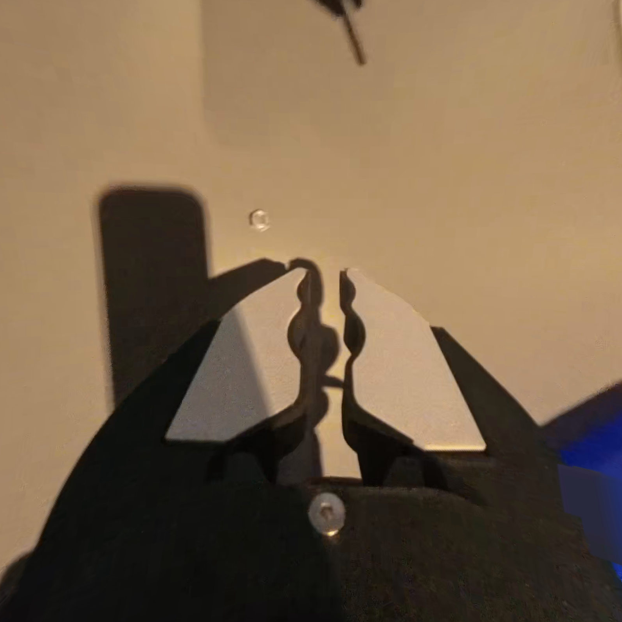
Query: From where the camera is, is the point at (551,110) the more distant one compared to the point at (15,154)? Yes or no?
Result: yes
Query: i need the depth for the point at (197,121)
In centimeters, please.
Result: 16.5 centimeters
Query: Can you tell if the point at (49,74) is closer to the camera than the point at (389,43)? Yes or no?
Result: yes
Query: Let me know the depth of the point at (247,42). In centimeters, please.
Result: 16.9 centimeters
